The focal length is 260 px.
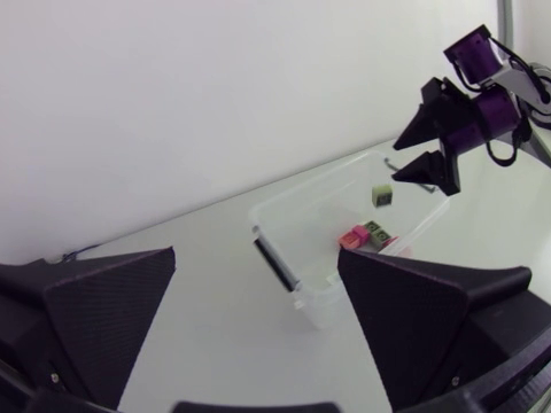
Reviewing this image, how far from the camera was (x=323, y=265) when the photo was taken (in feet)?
1.670

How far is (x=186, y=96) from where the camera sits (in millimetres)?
530

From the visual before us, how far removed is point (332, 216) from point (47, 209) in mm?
776

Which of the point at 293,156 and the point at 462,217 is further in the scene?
the point at 293,156

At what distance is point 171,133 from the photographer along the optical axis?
568 millimetres

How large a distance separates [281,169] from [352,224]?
0.907ft

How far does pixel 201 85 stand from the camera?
52.8 cm

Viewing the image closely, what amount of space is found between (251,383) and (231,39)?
2.220ft

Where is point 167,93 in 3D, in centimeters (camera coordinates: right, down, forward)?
(-24.1, -25.2, 50.7)

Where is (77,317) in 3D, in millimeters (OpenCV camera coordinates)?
(-47, 28, 45)

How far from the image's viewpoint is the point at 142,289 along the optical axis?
0.246 ft

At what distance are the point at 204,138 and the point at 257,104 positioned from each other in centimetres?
15.5

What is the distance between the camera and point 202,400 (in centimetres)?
32.8

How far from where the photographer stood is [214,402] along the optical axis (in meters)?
0.326

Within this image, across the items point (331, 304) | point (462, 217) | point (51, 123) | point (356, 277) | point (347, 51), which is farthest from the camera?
point (347, 51)

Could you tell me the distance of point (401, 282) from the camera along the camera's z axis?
6.8 cm

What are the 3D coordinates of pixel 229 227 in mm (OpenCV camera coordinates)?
(-114, 53, 635)

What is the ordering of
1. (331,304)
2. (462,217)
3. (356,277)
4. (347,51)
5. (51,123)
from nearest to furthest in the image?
(356,277), (331,304), (51,123), (462,217), (347,51)

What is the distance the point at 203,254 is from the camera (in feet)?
1.908

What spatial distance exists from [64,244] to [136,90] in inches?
20.98

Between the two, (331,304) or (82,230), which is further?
(82,230)

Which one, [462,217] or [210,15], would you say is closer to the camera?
[210,15]

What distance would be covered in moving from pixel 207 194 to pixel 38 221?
0.540 metres
